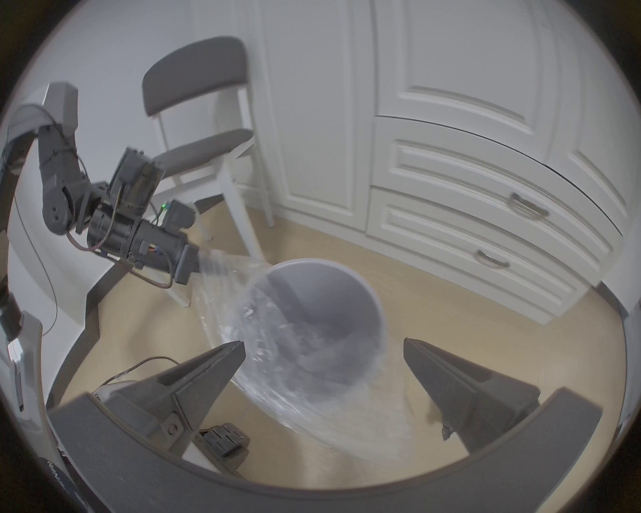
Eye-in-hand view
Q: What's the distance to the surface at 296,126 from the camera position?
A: Along the camera's viewing axis, the surface at 296,126 is 45.5cm out.
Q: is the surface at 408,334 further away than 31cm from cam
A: yes
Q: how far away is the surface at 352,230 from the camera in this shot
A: In camera coordinates, the surface at 352,230 has a depth of 63.3cm.
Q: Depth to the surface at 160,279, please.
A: In this image, the depth of the surface at 160,279 is roughly 40.7cm.
